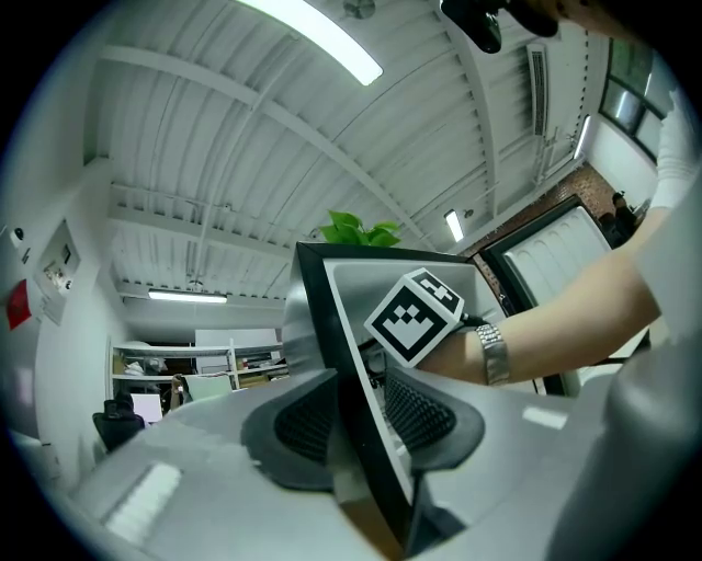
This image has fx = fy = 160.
estimated depth of the spot at x=449, y=207 (m) ... 2.73
the spot at x=323, y=194 distance to camera (m) ... 1.86
the spot at x=326, y=158 depth value (m) ... 1.48
range to the spot at x=376, y=218 (m) ... 2.51
camera depth of the spot at x=394, y=195 (m) ... 2.19
